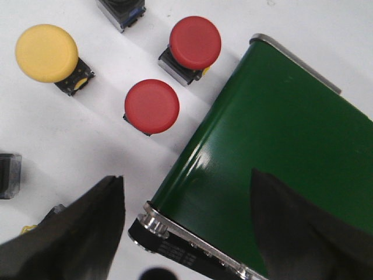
**Question:** Measured side to side, is the yellow button located at (x=46, y=52) larger than 8.3 centimeters?
**Answer:** No

**Question:** how long is the thing, the yellow button located at (x=46, y=52)
**Answer:** Around 5.6 centimeters

**Question:** how far the green belt located at (x=280, y=134) from the grey block located at (x=9, y=175)
**Answer:** Around 21.6 centimeters

**Question:** What is the distance between the camera and the grey block located at (x=9, y=175)?
**Answer:** Around 23.0 centimeters

**Question:** Determine the distance from the dark button located at (x=121, y=12) to the yellow button located at (x=46, y=52).
**Answer:** Around 7.6 centimeters

